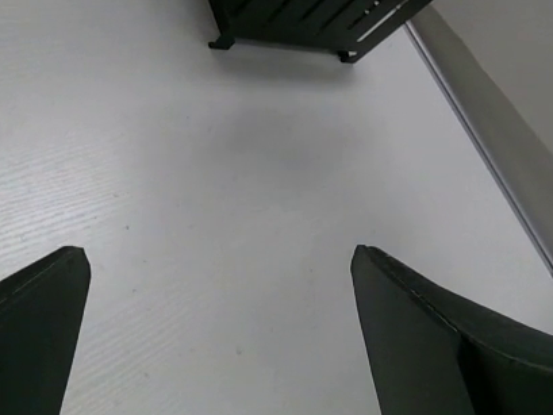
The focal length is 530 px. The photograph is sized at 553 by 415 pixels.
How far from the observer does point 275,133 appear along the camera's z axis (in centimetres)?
45.5

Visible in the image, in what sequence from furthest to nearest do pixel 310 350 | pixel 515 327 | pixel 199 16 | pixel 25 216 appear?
pixel 199 16 → pixel 310 350 → pixel 25 216 → pixel 515 327

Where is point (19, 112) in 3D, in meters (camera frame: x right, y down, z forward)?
(-0.162, -0.060, 0.321)

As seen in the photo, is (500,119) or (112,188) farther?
(500,119)

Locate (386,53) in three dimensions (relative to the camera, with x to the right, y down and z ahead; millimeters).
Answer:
(126, -178, 618)

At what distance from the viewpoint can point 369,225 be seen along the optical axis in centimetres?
48.4

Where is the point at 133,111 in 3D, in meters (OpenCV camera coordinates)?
(-0.103, -0.069, 0.374)

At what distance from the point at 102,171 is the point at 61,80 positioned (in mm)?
70

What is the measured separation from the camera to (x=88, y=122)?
349 millimetres

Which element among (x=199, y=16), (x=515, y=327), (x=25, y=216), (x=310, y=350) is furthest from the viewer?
(x=199, y=16)

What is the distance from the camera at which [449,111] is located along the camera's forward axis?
0.66 m

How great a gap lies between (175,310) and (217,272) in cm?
4.3

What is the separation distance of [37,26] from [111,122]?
8.4 cm

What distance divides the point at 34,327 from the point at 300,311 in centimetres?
30.4

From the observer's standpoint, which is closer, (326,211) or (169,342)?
(169,342)

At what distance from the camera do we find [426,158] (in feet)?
1.91

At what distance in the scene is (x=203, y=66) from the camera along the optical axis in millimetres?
433

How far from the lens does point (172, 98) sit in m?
0.40

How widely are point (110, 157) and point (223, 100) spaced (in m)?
0.12

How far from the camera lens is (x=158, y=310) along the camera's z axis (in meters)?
0.33

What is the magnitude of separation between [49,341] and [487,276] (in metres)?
0.53

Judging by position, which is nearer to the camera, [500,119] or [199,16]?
[199,16]

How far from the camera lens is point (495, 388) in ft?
0.23
